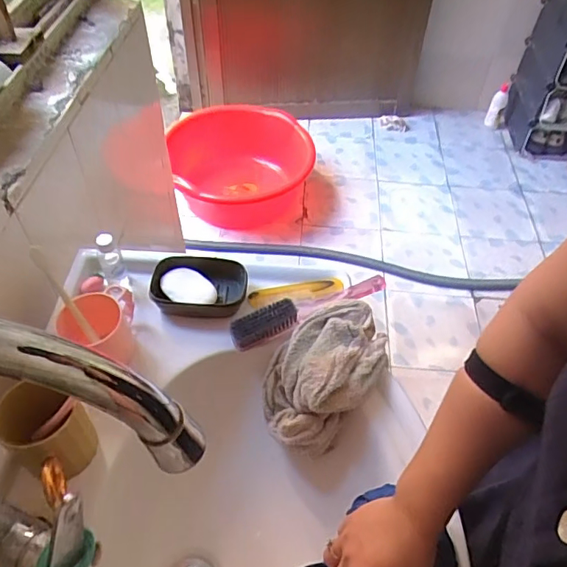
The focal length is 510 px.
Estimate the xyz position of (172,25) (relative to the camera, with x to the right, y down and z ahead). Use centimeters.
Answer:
(-51.2, -119.3, 235.5)

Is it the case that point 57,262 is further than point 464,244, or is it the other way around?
point 464,244

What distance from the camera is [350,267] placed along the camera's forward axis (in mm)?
1826

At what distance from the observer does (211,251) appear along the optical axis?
6.198 feet

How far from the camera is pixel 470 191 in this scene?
216.5 cm

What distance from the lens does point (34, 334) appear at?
22.3 centimetres

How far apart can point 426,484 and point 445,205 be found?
188.4cm

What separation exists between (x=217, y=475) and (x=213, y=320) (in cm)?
20.8

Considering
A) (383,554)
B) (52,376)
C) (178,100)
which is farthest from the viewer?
(178,100)

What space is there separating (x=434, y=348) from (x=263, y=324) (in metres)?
1.048

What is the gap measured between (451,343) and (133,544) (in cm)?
122.5

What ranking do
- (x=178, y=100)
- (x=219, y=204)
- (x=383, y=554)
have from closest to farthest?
(x=383, y=554)
(x=219, y=204)
(x=178, y=100)

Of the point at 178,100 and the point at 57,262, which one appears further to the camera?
the point at 178,100

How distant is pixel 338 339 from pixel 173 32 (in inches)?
82.57

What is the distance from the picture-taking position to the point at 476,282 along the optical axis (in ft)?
5.917

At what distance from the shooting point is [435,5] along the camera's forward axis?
1966 mm

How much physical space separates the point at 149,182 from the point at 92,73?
70.9cm

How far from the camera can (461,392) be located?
0.459 m

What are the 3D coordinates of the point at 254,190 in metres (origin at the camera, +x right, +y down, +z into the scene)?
(-0.123, -0.393, 2.147)

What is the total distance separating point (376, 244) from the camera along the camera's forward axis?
204.2 cm

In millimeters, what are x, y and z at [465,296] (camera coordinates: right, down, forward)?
(643, 45, 1796)

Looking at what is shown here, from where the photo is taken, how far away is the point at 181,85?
243.0 centimetres

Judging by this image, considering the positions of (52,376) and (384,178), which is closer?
(52,376)
